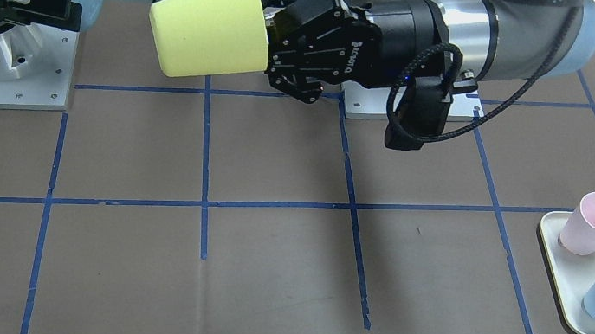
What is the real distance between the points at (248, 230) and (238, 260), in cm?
5.8
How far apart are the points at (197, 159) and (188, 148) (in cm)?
3.3
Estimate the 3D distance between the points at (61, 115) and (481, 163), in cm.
72.9
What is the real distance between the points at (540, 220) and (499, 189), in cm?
8.3
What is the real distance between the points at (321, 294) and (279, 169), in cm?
23.8
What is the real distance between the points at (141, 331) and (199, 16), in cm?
50.8
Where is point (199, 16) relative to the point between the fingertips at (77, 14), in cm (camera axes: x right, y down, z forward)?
9.1, -0.2, 0.7
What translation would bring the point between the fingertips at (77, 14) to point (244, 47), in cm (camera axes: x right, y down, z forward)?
12.6, 1.9, 1.8
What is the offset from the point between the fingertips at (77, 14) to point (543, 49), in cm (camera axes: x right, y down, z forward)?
38.7, 0.2, 7.4
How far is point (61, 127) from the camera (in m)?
1.035
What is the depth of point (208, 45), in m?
0.470
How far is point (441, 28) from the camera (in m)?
0.516
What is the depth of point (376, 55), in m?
0.513
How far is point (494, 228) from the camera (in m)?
0.971
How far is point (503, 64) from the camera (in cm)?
53.6
